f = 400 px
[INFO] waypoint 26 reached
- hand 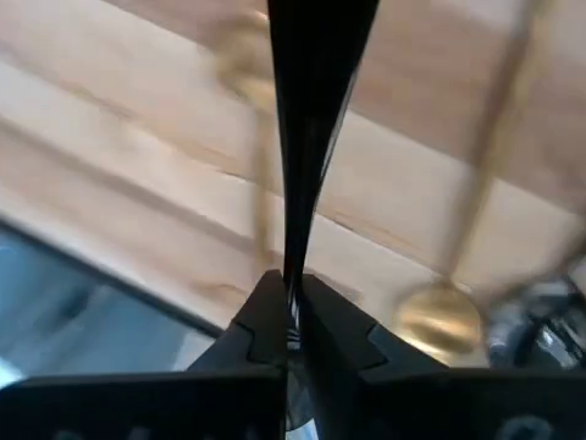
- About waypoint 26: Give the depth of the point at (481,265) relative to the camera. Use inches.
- 7.1 inches
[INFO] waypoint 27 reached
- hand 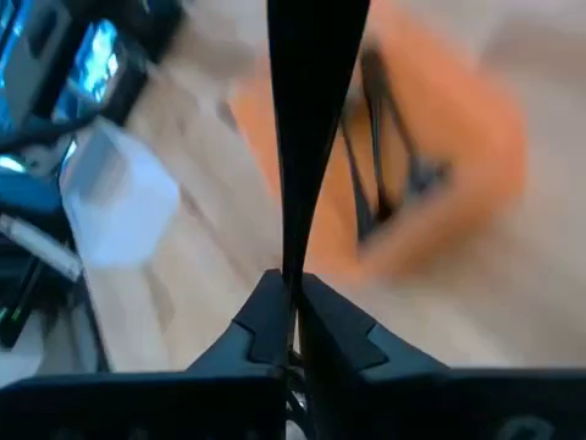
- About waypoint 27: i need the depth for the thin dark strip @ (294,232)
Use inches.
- 3.7 inches
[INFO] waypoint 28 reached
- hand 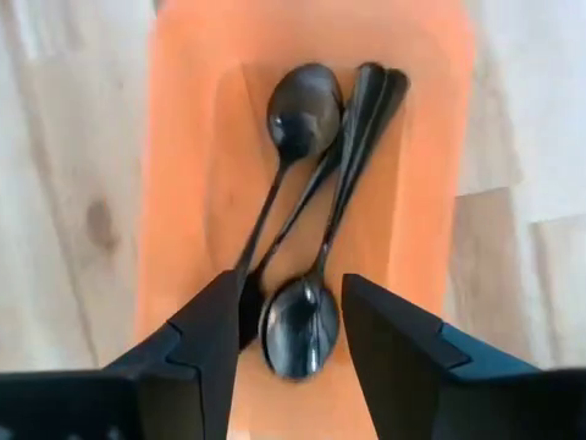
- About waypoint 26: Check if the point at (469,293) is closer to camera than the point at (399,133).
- nope
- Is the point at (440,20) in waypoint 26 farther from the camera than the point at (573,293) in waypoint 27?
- nope
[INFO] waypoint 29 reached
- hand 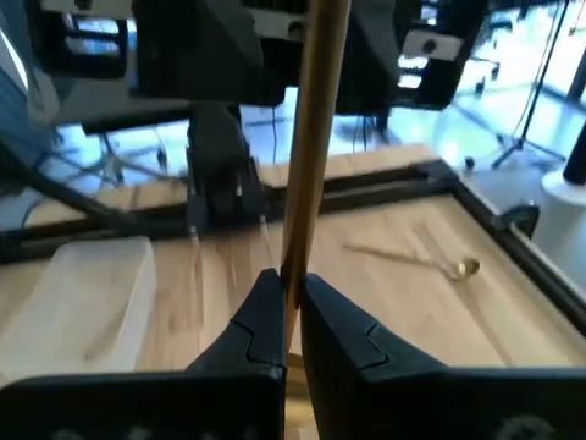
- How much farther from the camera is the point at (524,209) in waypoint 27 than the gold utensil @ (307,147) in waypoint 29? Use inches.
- 5.4 inches
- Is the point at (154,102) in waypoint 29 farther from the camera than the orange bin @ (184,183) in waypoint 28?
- yep
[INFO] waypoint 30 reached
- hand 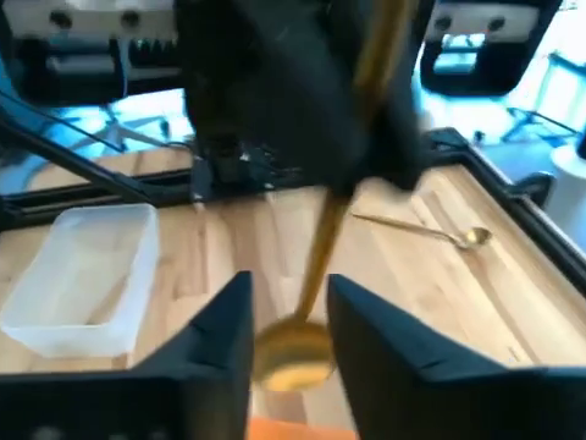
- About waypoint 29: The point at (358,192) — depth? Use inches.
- 26.1 inches
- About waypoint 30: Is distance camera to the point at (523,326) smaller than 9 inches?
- nope
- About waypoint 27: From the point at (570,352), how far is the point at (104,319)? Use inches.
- 19.3 inches
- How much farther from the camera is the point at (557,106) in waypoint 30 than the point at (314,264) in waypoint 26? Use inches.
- 90.1 inches
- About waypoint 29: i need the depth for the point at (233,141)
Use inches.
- 21.1 inches
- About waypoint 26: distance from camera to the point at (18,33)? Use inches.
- 7.0 inches
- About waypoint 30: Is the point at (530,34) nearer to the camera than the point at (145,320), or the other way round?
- the point at (530,34)
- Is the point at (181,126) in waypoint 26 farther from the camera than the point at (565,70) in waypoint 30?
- nope
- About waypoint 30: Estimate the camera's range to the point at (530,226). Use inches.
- 20.5 inches
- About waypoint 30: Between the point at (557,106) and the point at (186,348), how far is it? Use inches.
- 118.4 inches
